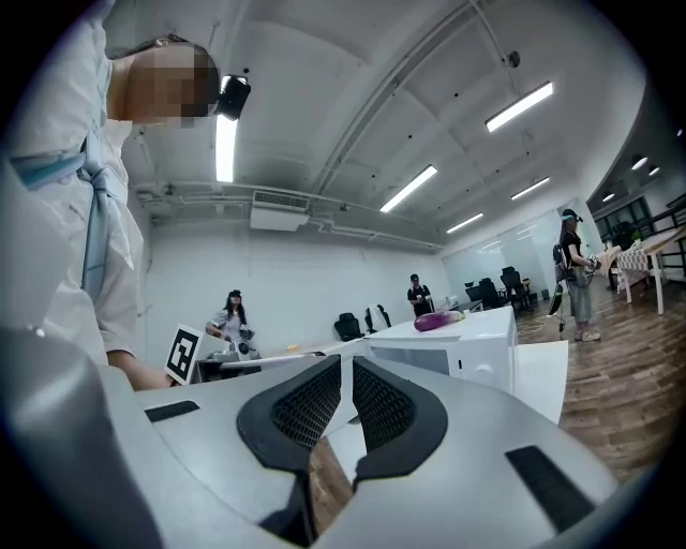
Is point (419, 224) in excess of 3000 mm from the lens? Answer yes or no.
Yes
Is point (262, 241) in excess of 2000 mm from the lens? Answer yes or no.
Yes
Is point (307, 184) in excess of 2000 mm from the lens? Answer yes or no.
Yes
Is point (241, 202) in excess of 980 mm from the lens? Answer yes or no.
Yes
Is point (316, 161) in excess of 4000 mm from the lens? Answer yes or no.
No
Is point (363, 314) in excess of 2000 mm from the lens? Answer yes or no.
Yes
